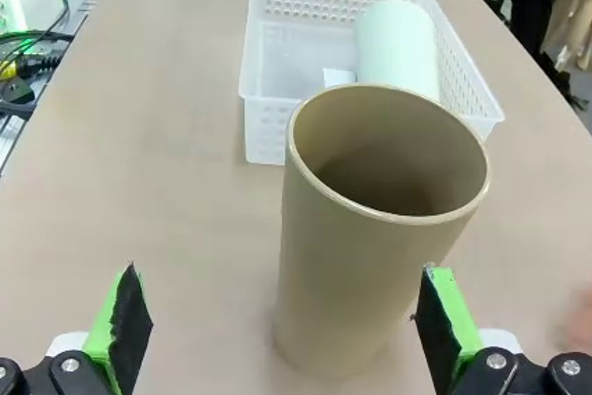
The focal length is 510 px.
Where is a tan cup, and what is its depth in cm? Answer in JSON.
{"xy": [387, 173], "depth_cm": 25.4}
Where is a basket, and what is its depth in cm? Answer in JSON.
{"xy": [300, 24], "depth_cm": 61.9}
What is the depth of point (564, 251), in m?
0.366
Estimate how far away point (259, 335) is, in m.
0.292
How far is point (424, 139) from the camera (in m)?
0.235
